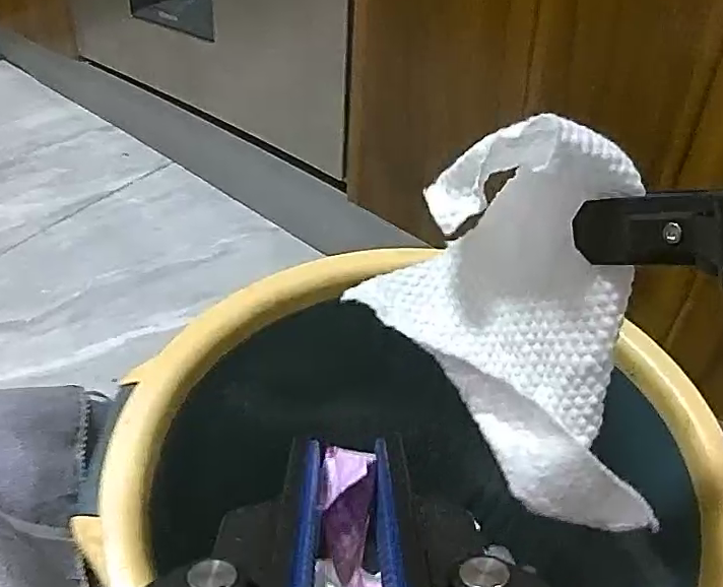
> How much distance separates the camera from point <443, 584>?
3.1 inches
> How much farther away does point <636, 46> sit than point <449, 548>?
10.8 inches
> Identify whichever of point <300, 513> and point <365, 225> lies farther from the camera.
Point <365, 225>
> Find the distance between point <300, 513> and point <337, 240>.
24.4 inches
> Hey, which is nearer the camera, point <599, 247> or point <337, 240>?
Point <599, 247>
